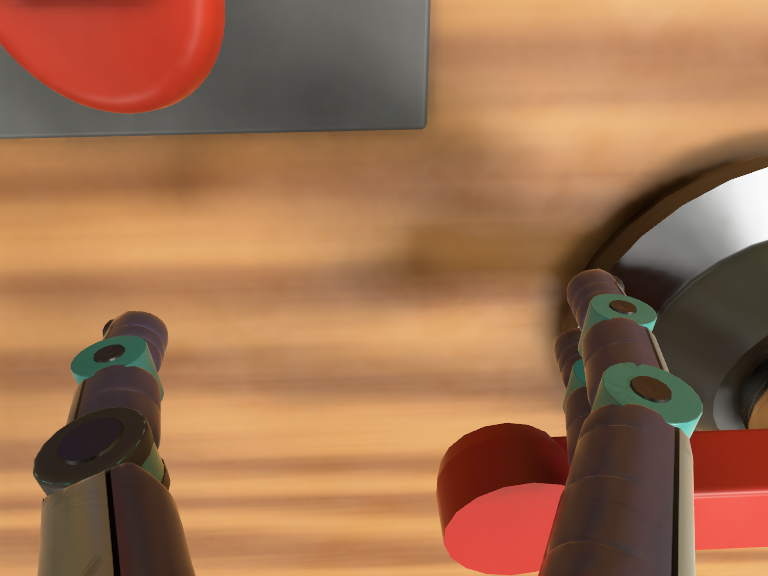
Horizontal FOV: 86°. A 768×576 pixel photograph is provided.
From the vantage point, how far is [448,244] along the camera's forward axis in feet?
0.571

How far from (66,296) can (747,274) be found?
273mm

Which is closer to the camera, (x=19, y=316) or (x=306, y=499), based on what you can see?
(x=19, y=316)

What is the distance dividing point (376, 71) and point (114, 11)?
8.2cm

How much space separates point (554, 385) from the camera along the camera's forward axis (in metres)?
0.215

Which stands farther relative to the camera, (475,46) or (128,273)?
(128,273)

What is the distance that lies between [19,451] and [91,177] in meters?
0.173

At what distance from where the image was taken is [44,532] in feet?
0.199

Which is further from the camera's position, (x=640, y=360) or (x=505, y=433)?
(x=505, y=433)

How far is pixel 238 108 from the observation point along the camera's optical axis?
14.2cm

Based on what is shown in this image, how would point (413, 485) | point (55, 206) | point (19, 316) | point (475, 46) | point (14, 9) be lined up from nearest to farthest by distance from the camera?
point (14, 9) → point (475, 46) → point (55, 206) → point (19, 316) → point (413, 485)

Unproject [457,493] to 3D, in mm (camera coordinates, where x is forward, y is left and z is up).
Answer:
(103, -18, -52)

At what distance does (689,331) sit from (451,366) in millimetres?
99

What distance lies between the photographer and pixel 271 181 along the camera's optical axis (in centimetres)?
15.9

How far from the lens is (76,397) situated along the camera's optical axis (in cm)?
8.5

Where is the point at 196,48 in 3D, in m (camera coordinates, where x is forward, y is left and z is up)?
(0.077, 0.035, 0.045)

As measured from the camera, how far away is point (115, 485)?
0.210 feet

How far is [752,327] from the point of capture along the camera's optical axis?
0.469 feet

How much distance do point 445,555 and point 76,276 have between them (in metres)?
0.284

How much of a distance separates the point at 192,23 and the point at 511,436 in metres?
0.116

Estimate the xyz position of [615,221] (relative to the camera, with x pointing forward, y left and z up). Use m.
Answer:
(0.172, -0.097, 0.028)

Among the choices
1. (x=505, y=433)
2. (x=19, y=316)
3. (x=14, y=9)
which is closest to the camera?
(x=14, y=9)

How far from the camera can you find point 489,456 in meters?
0.104
